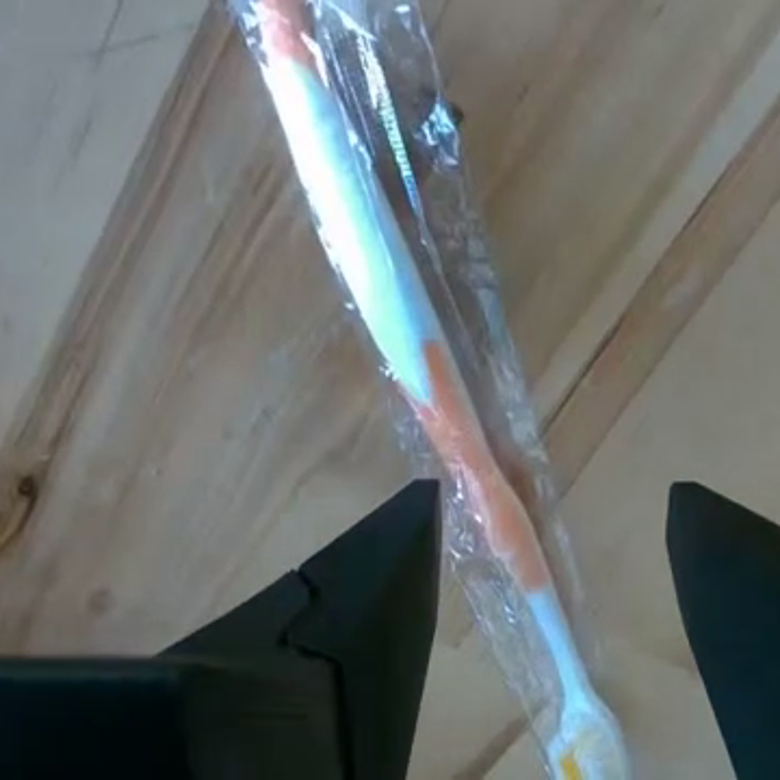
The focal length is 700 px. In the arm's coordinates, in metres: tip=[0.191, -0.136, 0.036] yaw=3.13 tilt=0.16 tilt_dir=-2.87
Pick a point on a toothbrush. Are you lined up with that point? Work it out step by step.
Toothbrush: pixel (358, 226)
Where the gripper would land: (511, 443)
Offset right in the image ≈ -0.027 m
Offset up in the image ≈ 0.043 m
Image right, in the arm's axes = (cos(yaw), sin(yaw)) = (cos(3.13), sin(3.13)) = (-1.000, 0.012)
Image up, in the arm's axes = (-sin(yaw), cos(yaw)) = (-0.012, -1.000)
Move = offset right × image right + offset up × image up = -0.027 × (-1.000, 0.012) + 0.043 × (-0.012, -1.000) = (0.026, -0.043) m
Target = tip + move = (0.191, -0.136) + (0.026, -0.043) = (0.217, -0.179) m
Distance to move = √(0.026² + (-0.043)²) = 0.050 m
Lined up (within 0.02 m)? 0.050 ≥ 0.02, so no
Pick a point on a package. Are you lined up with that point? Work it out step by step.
Package: pixel (343, 53)
Where the gripper would land: (511, 443)
Offset right in the image ≈ -0.029 m
Offset up in the image ≈ 0.070 m
Image right, in the arm's axes = (cos(yaw), sin(yaw)) = (cos(3.13), sin(3.13)) = (-1.000, 0.012)
Image up, in the arm's axes = (-sin(yaw), cos(yaw)) = (-0.012, -1.000)
Move = offset right × image right + offset up × image up = -0.029 × (-1.000, 0.012) + 0.070 × (-0.012, -1.000) = (0.028, -0.070) m
Target = tip + move = (0.191, -0.136) + (0.028, -0.070) = (0.219, -0.206) m
Distance to move = √(0.028² + (-0.070)²) = 0.075 m
Lined up (within 0.02 m)? 0.075 ≥ 0.02, so no
